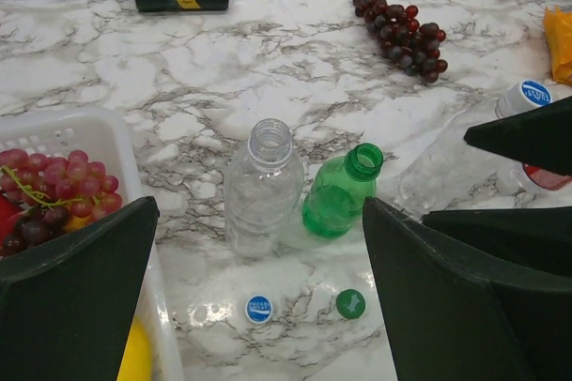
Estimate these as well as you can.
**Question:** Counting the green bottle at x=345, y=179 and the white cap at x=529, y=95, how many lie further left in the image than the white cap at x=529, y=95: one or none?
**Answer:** one

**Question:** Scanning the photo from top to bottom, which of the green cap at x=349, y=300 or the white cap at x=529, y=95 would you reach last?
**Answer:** the green cap

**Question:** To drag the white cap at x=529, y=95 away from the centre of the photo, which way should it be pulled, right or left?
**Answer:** right

